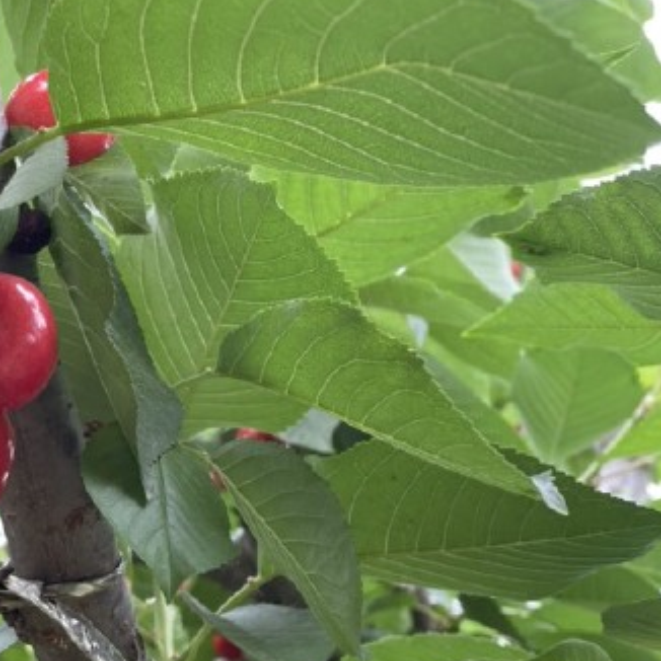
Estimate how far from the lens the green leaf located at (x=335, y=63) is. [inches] 14.4
